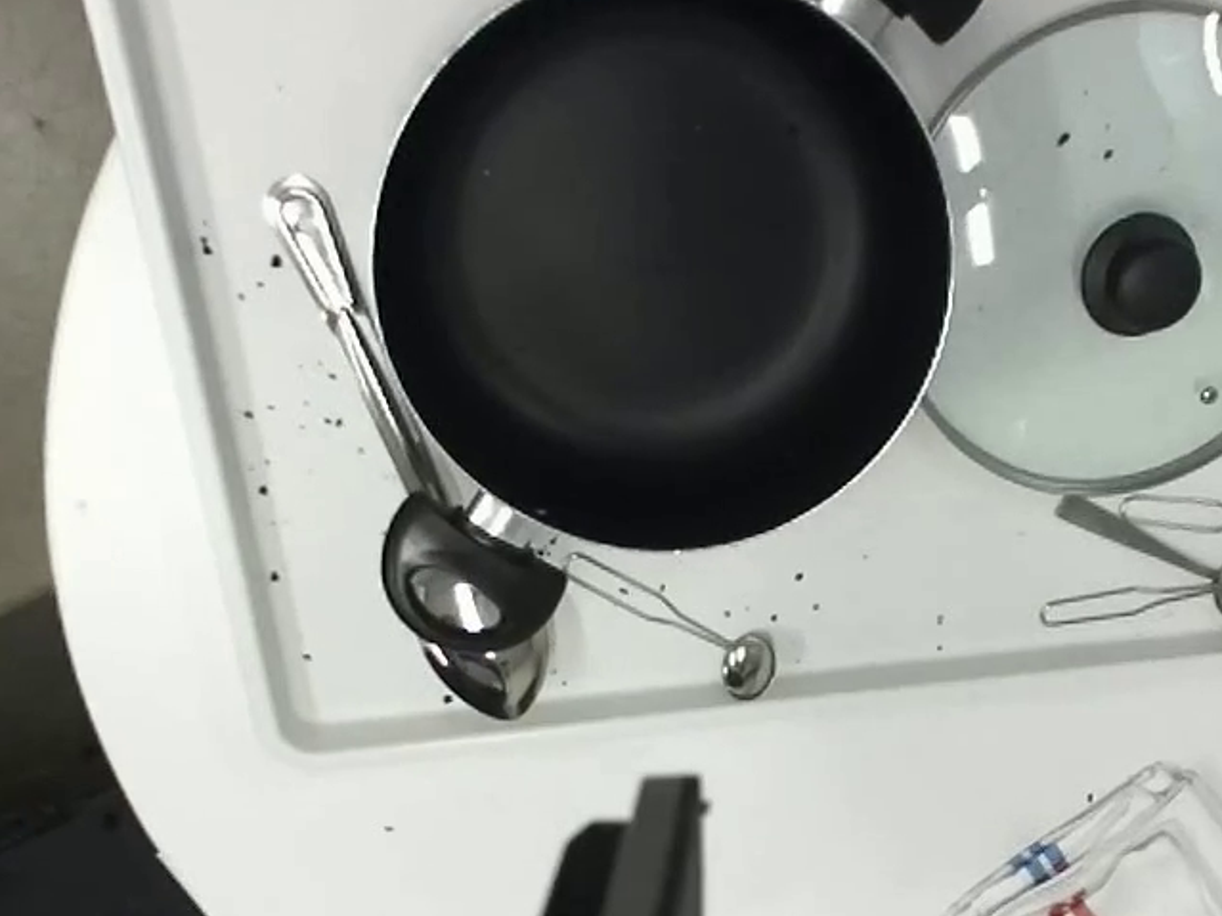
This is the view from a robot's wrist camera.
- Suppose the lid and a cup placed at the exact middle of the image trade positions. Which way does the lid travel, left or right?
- left
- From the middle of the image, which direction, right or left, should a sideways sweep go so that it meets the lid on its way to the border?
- right
